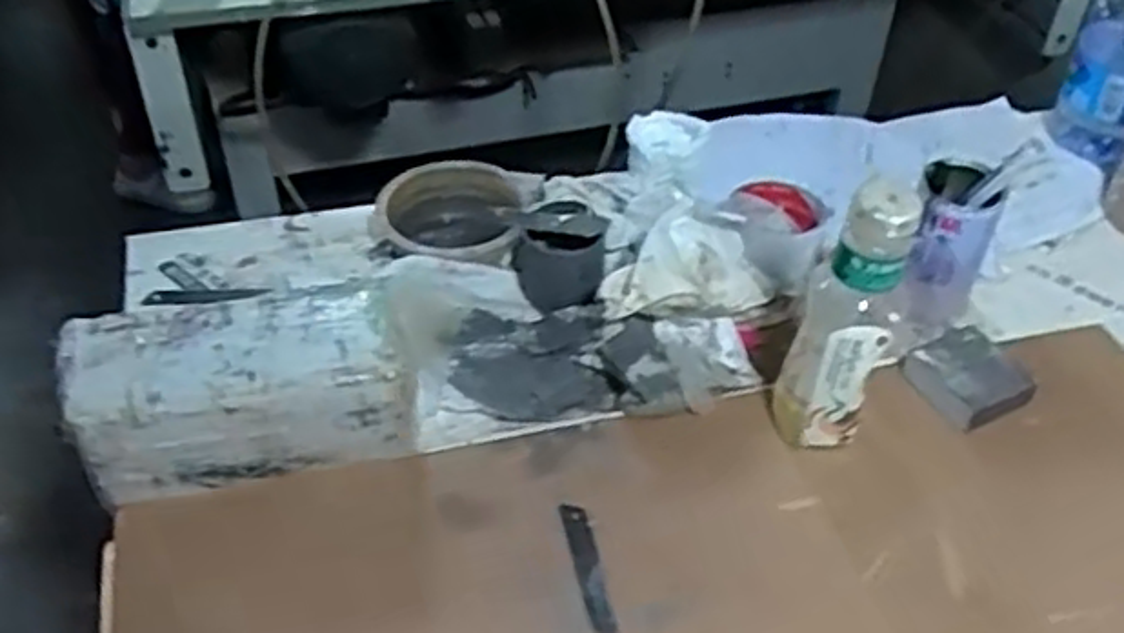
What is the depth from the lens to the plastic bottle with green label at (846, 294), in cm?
68.5
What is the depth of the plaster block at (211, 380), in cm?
71.7
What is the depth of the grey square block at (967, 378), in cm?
77.9
